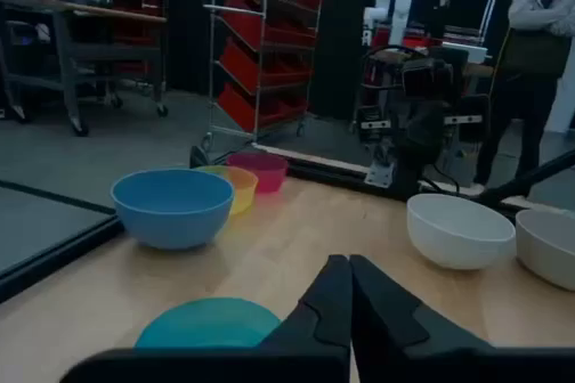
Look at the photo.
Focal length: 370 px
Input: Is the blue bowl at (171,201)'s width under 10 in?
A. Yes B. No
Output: A
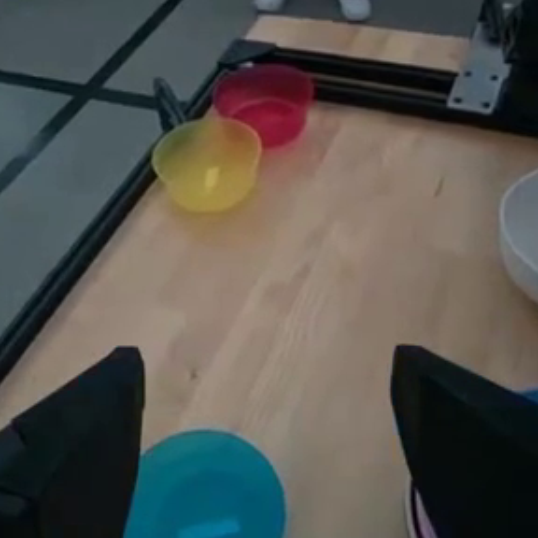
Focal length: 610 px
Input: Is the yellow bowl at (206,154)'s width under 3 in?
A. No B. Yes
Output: A
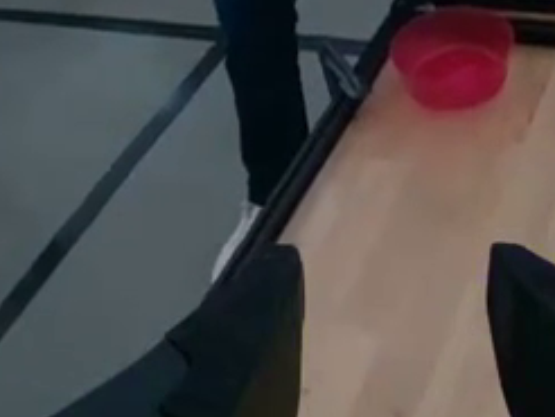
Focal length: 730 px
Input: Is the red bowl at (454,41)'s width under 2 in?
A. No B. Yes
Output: A
